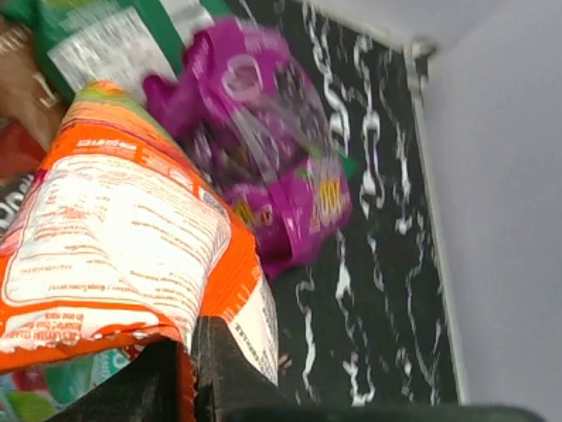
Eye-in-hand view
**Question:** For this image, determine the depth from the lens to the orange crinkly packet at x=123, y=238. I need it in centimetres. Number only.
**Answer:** 11.8

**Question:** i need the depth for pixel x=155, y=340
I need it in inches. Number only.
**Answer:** 4.1

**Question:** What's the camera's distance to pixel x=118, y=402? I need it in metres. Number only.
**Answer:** 0.081

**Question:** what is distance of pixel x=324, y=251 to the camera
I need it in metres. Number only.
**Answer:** 0.443

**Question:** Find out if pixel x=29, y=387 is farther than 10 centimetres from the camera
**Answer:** Yes

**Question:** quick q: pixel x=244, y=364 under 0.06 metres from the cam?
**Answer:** No

